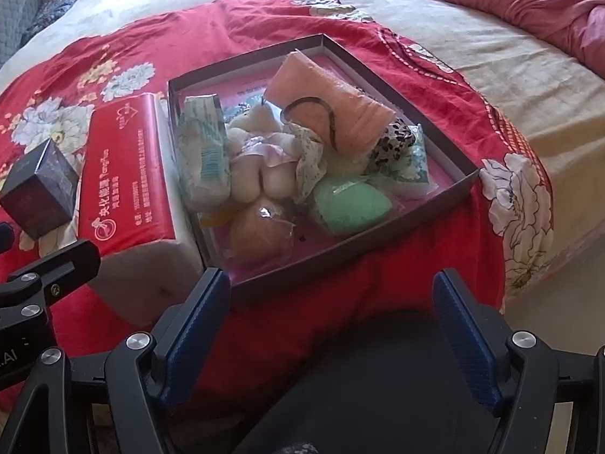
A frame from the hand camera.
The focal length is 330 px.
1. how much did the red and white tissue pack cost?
i can't tell what it cost from the photo.
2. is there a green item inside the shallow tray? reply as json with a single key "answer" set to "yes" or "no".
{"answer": "yes"}
3. Let's figure out how wide the green sponge located at (x=349, y=205) is.
1.8 inches
4. I'm about to grab the item located at (x=341, y=108). How wide is it?
1.7 inches
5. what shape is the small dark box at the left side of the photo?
it looks like a small cube.
